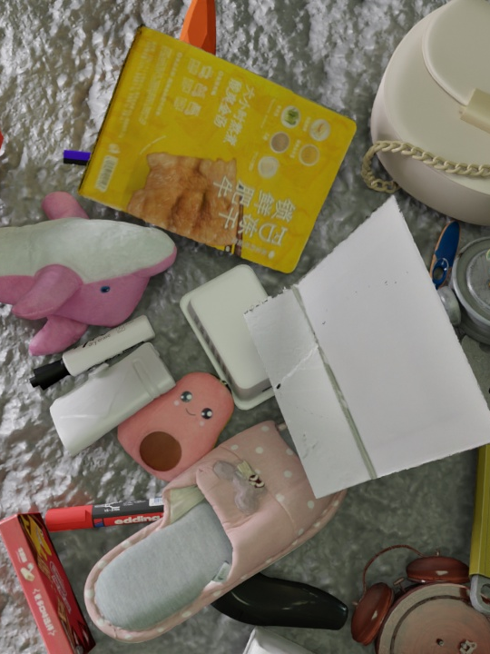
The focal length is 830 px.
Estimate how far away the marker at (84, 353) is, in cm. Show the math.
Edge pixels: (30, 383), (150, 323)
Actual span across the line of sight ≈ 12.9 cm
Span in pixels = sqrt((150 - 30)^2 + (383 - 323)^2) = 134 px
Depth = focal length * actual span / span in pixels = 830 * 12.9 / 134 = 79.9 cm
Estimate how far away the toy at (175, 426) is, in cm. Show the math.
Edge pixels: (133, 459), (228, 389)
Actual span across the line of sight ≈ 11.0 cm
Span in pixels = sqrt((228 - 133)^2 + (459 - 389)^2) = 118 px
Depth = focal length * actual span / span in pixels = 830 * 11.0 / 118 = 77.4 cm
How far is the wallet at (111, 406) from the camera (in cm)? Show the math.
Edge pixels: (56, 433), (161, 359)
Actual span across the line of sight ≈ 11.7 cm
Span in pixels = sqrt((161 - 56)^2 + (433 - 359)^2) = 128 px
Depth = focal length * actual span / span in pixels = 830 * 11.7 / 128 = 75.9 cm
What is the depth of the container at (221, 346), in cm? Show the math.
Edge pixels: (207, 281), (272, 396)
Actual span across the line of sight ≈ 12.5 cm
Span in pixels = sqrt((272 - 207)^2 + (396 - 281)^2) = 132 px
Depth = focal length * actual span / span in pixels = 830 * 12.5 / 132 = 78.6 cm
